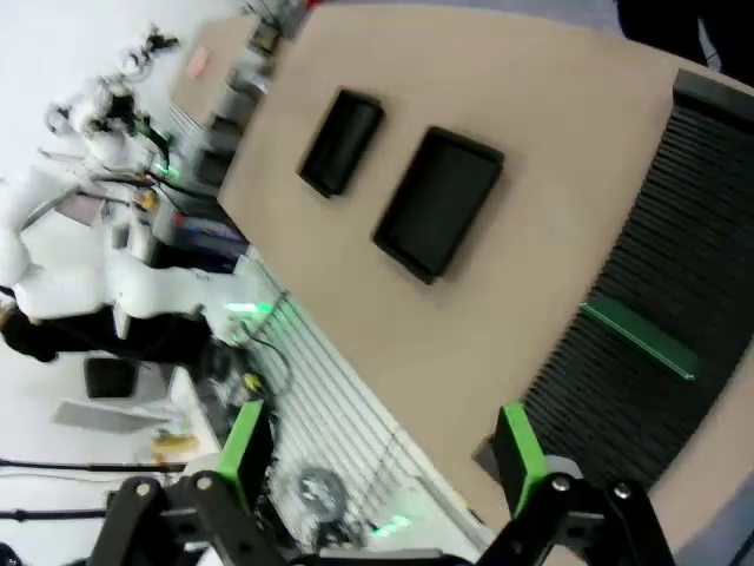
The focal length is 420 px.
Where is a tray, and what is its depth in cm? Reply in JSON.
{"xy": [438, 199], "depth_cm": 57.3}
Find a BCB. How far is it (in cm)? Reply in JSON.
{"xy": [635, 336], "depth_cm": 33.6}
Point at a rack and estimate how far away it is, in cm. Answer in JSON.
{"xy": [696, 236], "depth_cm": 32.2}
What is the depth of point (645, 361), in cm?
35.0
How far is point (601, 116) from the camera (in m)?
0.418
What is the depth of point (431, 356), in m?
0.553
